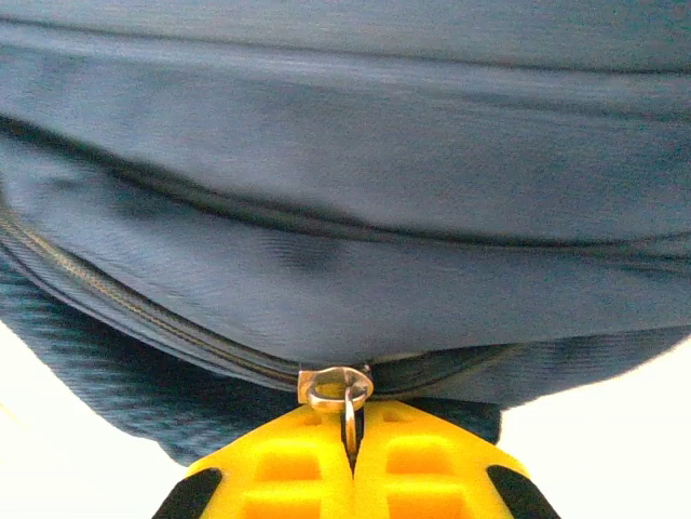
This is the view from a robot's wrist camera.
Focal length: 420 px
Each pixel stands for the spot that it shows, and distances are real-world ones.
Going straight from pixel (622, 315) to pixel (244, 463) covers 2.9 inches.
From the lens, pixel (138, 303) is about 3.8 inches away.
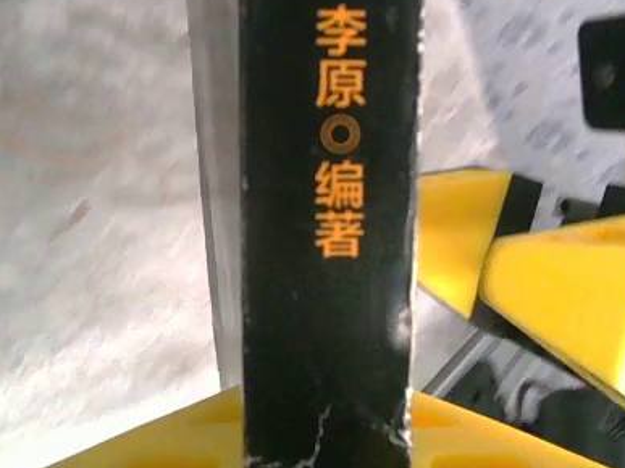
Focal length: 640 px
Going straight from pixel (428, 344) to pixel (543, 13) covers 14.6 inches.
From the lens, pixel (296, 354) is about 2.1 inches away.
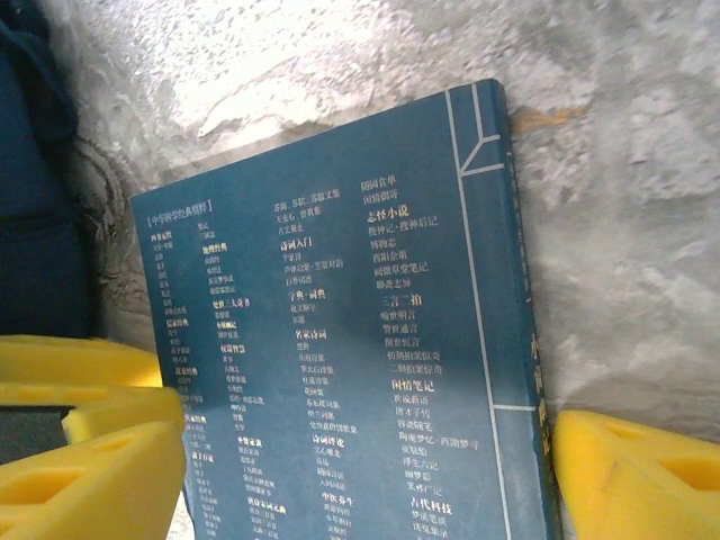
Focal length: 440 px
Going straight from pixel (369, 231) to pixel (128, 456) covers 2.5 inches.
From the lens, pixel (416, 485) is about 4.1 inches away.
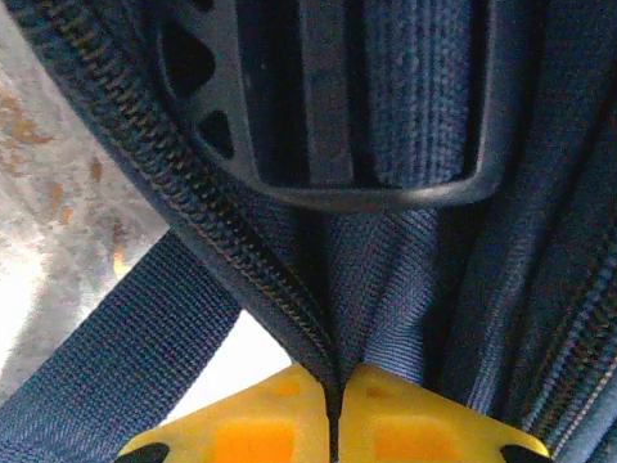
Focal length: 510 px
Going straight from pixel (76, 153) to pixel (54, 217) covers 0.5 inches.
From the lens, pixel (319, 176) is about 2.6 inches away.
